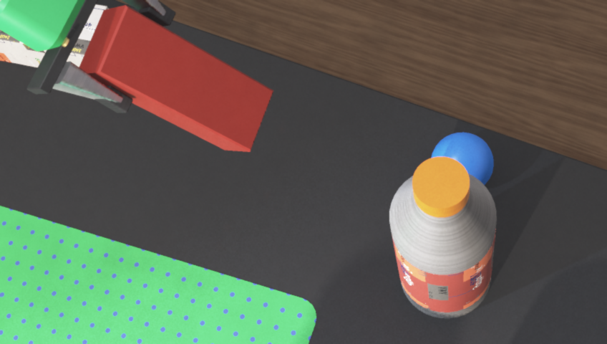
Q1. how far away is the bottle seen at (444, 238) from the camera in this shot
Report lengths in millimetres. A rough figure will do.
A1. 494 millimeters

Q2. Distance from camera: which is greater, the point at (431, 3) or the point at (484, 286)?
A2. The point at (431, 3)

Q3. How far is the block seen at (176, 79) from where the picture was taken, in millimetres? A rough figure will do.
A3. 487 millimeters

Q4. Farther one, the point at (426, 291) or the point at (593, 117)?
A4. The point at (593, 117)

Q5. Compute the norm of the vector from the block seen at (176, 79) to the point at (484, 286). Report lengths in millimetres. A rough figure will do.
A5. 238 millimeters

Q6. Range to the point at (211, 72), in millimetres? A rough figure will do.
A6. 499 millimeters

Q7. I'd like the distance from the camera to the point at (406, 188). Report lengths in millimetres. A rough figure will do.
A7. 514 millimeters

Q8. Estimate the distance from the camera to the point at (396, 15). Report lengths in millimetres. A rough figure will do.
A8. 1435 millimeters

